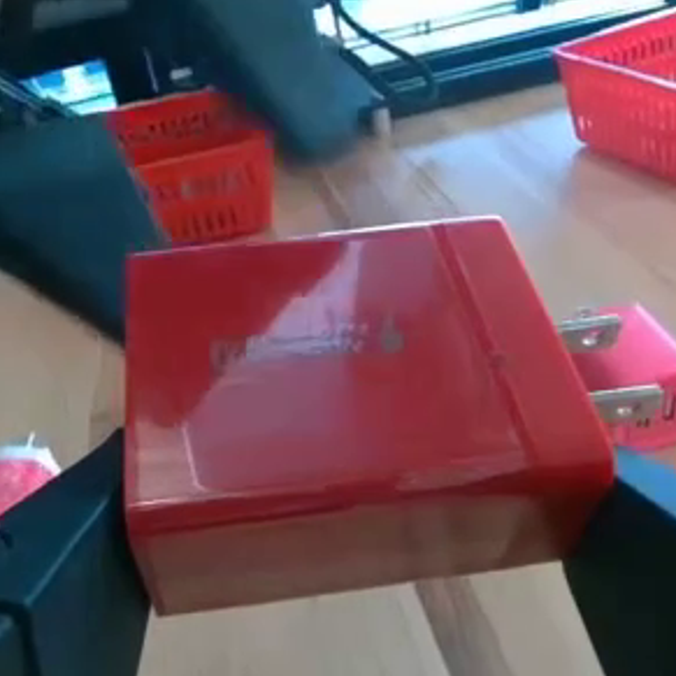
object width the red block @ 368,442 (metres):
0.054
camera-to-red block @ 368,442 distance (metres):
0.086
